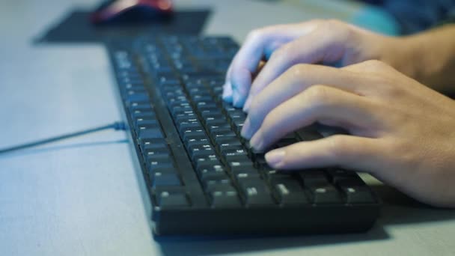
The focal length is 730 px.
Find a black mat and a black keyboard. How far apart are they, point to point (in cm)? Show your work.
Black mat: pixel (97, 34), depth ~ 91.1 cm
Black keyboard: pixel (218, 153), depth ~ 52.1 cm
Difference across the image ~ 20.4 cm
Depth difference = 91.1 - 52.1 = 39.0 cm
Distance = sqrt(difference across the image**2 + depth difference**2) = sqrt(20.4**2 + 39.0**2) = 44.0 cm
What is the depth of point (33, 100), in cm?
69.2
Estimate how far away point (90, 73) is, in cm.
77.5
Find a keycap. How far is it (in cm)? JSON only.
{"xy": [256, 193], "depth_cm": 47.3}
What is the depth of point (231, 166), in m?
0.502
